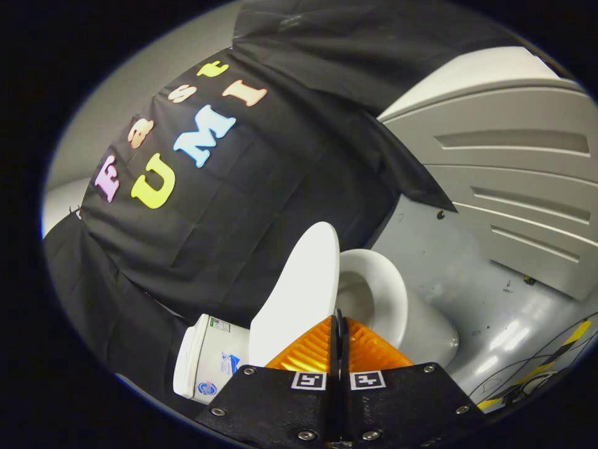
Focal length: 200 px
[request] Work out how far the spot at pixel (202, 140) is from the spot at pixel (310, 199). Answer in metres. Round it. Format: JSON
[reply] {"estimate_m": 0.79}
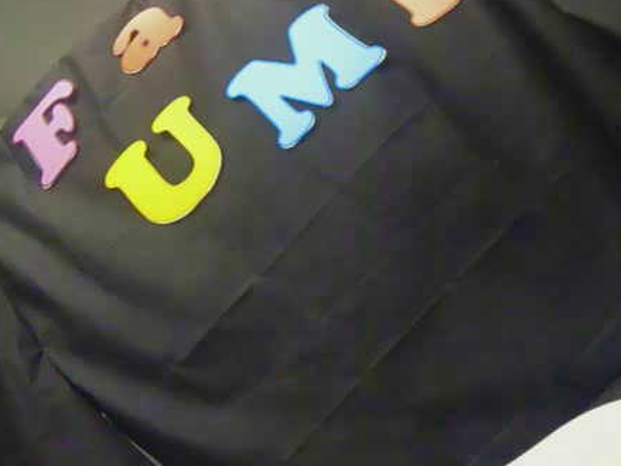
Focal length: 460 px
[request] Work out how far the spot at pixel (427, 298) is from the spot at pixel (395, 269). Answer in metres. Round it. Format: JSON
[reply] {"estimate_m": 0.11}
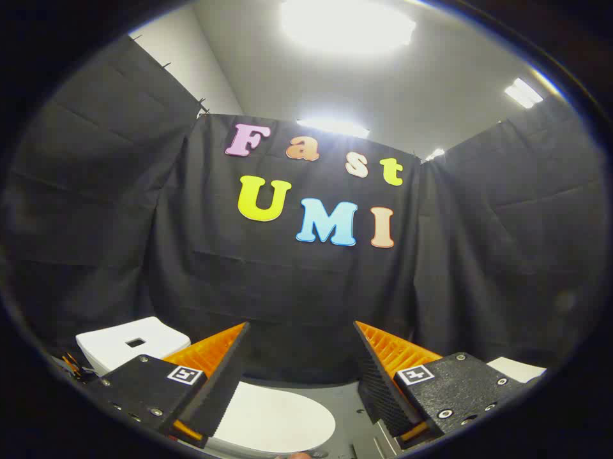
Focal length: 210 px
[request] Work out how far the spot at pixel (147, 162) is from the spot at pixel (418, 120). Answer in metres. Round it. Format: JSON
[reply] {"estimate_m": 3.30}
